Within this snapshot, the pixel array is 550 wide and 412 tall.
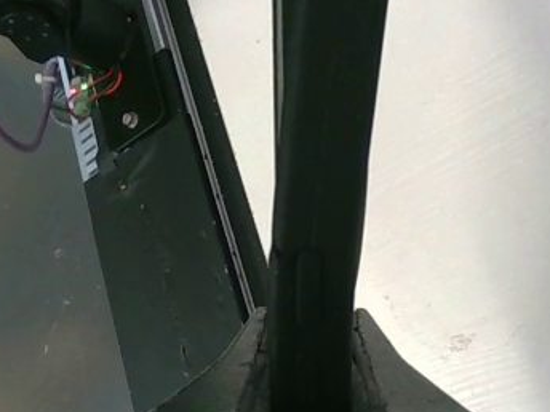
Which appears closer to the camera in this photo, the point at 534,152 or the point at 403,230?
the point at 534,152

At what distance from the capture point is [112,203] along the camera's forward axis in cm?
55.1

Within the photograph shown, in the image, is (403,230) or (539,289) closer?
(539,289)

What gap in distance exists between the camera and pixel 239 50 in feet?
1.62

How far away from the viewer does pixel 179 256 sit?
50.0cm

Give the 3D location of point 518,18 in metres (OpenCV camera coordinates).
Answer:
(0.147, -0.113, 0.370)

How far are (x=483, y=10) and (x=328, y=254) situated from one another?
0.35m

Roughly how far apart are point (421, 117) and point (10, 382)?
1.522 ft

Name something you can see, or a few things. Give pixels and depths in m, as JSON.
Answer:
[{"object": "slab", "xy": [322, 99], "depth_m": 0.084}]

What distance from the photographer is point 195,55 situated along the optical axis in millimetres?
524

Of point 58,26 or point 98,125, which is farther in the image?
point 98,125

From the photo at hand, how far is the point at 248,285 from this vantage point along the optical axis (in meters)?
0.46

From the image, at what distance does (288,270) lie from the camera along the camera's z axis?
8.7 centimetres

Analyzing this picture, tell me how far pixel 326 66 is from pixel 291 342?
0.126ft

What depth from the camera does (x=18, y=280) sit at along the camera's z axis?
61.6cm

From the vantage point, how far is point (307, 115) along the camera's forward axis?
3.32 inches

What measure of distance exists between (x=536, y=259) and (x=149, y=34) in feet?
1.22

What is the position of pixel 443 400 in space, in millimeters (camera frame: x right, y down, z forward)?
(24, 28, 87)
